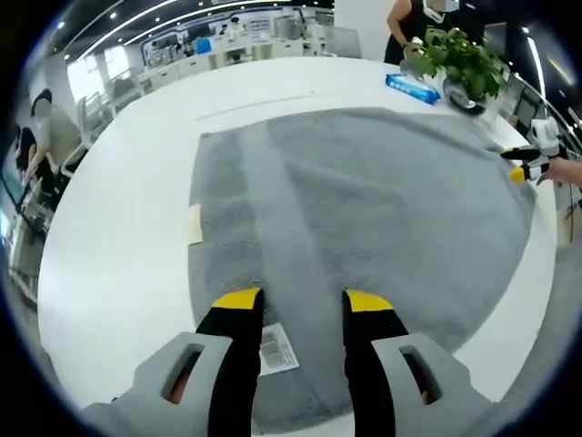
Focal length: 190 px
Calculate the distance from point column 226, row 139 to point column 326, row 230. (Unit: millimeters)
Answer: 186 millimeters
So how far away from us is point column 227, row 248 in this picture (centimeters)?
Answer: 14.4 centimeters
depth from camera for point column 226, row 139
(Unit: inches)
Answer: 9.4 inches
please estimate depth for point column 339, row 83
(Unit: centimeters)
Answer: 40.9 centimeters
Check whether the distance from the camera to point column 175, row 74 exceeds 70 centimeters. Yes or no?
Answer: yes
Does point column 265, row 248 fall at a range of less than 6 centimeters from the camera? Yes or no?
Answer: no
